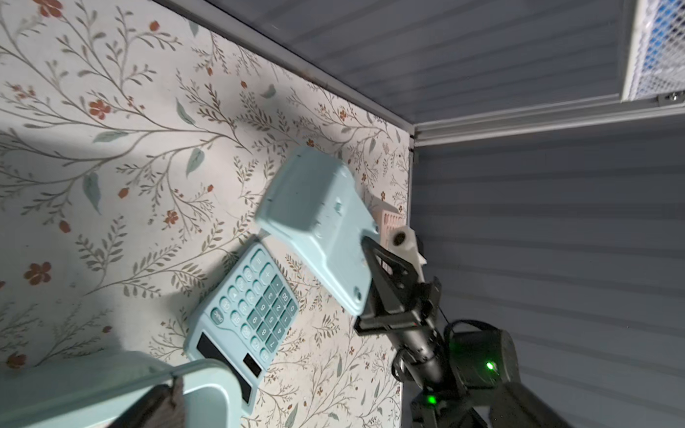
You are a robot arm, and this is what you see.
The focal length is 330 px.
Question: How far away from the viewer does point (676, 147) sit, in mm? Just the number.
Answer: 527

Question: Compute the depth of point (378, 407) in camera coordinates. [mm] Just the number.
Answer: 628

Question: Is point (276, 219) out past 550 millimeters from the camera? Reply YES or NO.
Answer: NO

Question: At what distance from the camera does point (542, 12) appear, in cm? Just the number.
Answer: 35.9

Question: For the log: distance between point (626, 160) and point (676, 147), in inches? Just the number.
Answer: 2.4

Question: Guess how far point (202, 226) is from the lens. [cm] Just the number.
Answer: 34.6

